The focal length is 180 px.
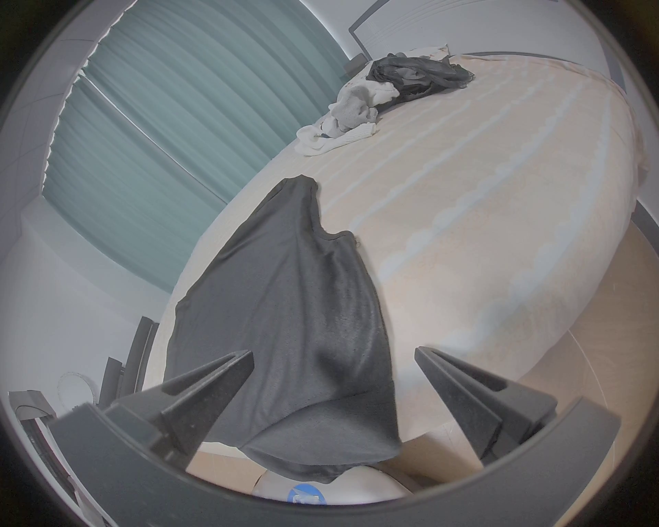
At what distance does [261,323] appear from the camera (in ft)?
0.677

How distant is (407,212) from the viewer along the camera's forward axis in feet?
0.527

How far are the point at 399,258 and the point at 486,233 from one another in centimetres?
7.1

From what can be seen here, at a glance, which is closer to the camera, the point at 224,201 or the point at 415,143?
the point at 415,143

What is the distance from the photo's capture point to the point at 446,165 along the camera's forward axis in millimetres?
159

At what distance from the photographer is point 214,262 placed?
432 mm

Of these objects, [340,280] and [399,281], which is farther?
[340,280]

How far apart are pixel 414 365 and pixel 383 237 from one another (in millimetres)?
112

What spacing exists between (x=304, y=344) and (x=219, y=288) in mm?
289

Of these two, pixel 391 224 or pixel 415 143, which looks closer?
pixel 391 224

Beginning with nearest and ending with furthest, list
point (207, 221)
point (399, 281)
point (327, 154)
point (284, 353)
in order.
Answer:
point (399, 281), point (284, 353), point (327, 154), point (207, 221)

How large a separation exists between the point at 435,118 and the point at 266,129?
1.538 m

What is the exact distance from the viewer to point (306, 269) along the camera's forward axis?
0.199 metres

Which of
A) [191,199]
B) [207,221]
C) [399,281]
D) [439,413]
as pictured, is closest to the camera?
[439,413]

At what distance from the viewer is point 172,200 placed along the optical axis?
135.3 cm

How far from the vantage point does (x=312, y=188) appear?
0.305 m

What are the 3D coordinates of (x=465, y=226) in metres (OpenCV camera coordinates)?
(0.106, -0.029, 0.116)

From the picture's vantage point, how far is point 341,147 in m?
0.370

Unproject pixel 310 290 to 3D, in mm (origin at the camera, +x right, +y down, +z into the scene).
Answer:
(-19, 28, 182)

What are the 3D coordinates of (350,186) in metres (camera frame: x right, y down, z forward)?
(0.031, -0.116, 0.252)

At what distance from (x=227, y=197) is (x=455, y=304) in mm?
1922

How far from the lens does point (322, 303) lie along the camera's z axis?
164mm

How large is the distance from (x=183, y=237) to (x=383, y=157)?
87.38 inches
